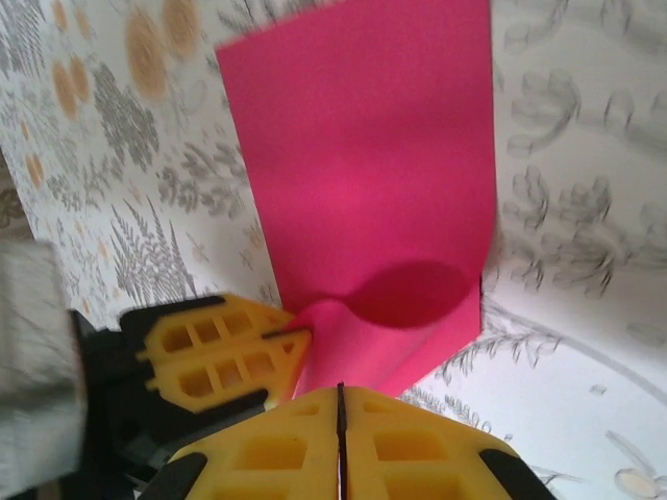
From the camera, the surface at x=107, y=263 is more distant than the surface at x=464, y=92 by 10.3 inches.
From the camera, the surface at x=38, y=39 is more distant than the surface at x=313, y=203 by 6.2 inches.
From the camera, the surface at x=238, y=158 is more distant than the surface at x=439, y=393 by 1.5 inches.
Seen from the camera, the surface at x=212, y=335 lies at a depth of 6.2 inches.
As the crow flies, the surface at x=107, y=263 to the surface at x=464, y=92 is 14.0 inches.
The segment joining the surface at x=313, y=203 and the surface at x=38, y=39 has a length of 12.0 inches.
